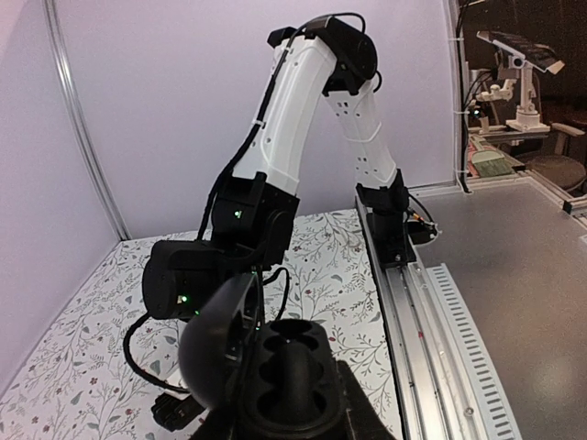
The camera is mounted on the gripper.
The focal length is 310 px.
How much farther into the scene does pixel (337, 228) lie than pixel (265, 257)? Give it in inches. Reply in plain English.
Looks like 16.0 in.
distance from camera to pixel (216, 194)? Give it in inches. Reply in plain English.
Depth: 12.9 in.
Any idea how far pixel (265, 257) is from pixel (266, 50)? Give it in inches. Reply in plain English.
roughly 22.4 in
